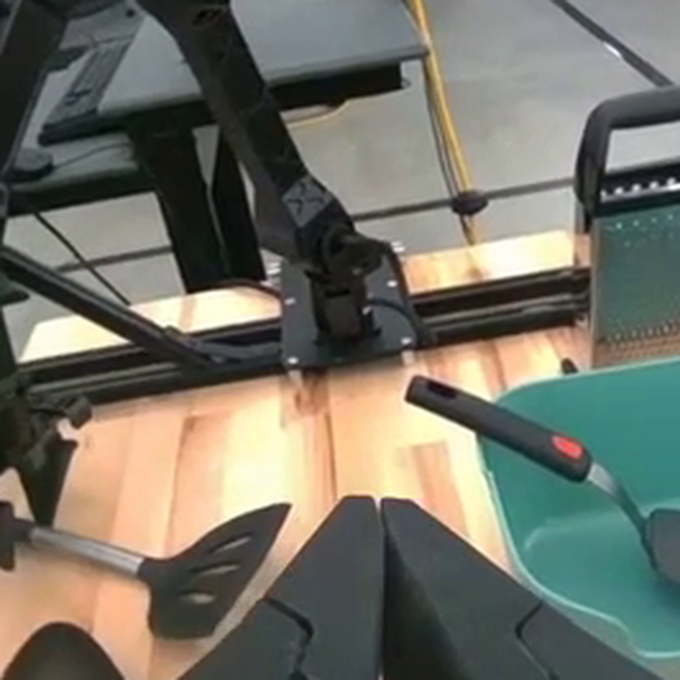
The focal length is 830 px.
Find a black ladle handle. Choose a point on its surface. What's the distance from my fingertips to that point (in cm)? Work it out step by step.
Where the fingertips would meet: at (391, 533), depth ≈ 10.9 cm
Black ladle handle: at (451, 402), depth ≈ 50.5 cm
Ahead = object depth - fingertip depth = 50.5 - 10.9 = 39.6 cm
Right of the fingertips ≈ 7.5 cm
Down from the fingertips ≈ -1.2 cm
Total distance = sqrt(ahead^2 + right^2 + down^2) = sqrt(39.6^2 + 7.5^2 + (-1.2)^2) = 40.3 cm
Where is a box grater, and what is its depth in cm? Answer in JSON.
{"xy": [660, 208], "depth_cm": 58.4}
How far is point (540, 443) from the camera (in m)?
0.495
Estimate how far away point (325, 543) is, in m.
0.088
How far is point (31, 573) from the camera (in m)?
0.652
